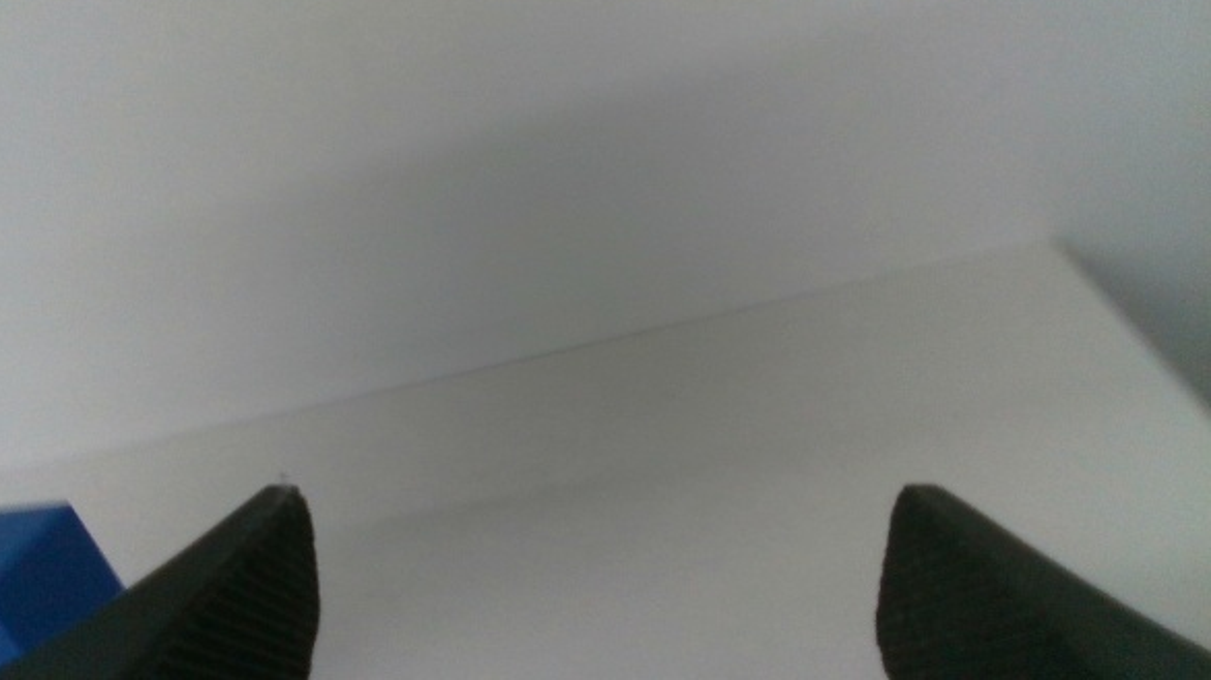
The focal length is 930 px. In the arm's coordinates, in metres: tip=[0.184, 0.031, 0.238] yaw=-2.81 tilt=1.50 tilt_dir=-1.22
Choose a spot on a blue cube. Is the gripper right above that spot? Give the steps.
Blue cube: at (3, 588)
Where the gripper would land: below the picture
Error right in the picture ≈ -0.240 m
Error up in the picture ≈ 0.173 m
Picture right, in the arm's axes = (cos(yaw), sin(yaw)) = (cos(-2.81), sin(-2.81)) = (-0.946, -0.326)
Picture up, in the arm's axes = (-sin(yaw), cos(yaw)) = (0.326, -0.946)
Move = error right * picture right + error up * picture up = -0.240 * (-0.946, -0.326) + 0.173 * (0.326, -0.946) = (0.283, -0.085) m
Target = tip + move = (0.184, 0.031) + (0.283, -0.085) = (0.467, -0.054) m
Length of the move = sqrt(0.283^2 + (-0.085)^2) = 0.295 m
Lined up (within 0.02 m)? 0.295 >= 0.02, so no
